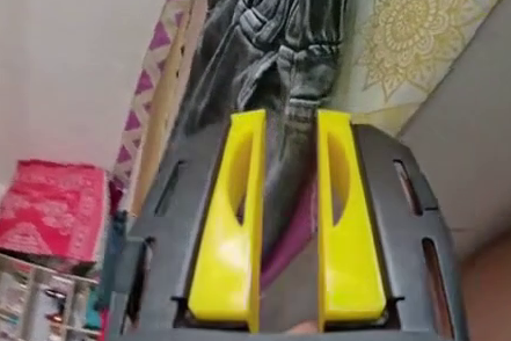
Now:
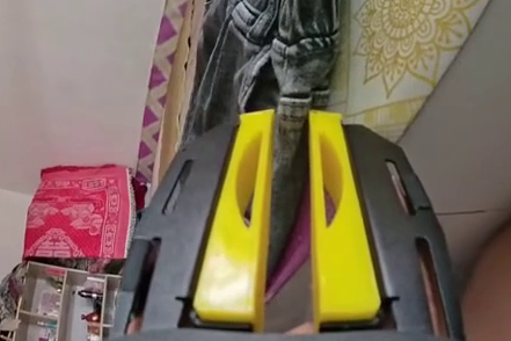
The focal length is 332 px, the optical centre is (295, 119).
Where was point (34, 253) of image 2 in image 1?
[2, 245]
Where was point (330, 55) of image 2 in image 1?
[335, 62]
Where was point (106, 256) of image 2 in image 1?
[74, 257]
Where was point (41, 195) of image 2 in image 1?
[15, 187]
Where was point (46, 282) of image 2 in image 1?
[12, 276]
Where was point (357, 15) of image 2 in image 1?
[361, 28]
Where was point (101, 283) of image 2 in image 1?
[67, 284]
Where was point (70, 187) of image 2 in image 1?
[45, 182]
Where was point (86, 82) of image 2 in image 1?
[74, 79]
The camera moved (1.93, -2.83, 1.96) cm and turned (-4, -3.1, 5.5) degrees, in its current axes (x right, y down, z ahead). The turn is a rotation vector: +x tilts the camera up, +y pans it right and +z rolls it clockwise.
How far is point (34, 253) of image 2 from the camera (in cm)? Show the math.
Match in image 1: (2, 245)
Lens distortion: too large to triangulate
Depth by eye ≈ 295.7 cm
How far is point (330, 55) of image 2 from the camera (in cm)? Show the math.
Match in image 1: (335, 62)
Lens distortion: small
Without the rotation = (335, 62) rotated by (4, 3.1, -5.5) degrees = (347, 33)
Disparity in y = 33 - 55 = -22 px
Pixels from centre = 33 - 119 = -86 px
Depth = (focal length * move down - pixels from centre * move ahead) / disparity = (332 * (-2.83) - (-86) * 1.96) / (-22) = (-939.56 - (-168.56)) / (-22) = -771 / (-22) = 35.0 cm
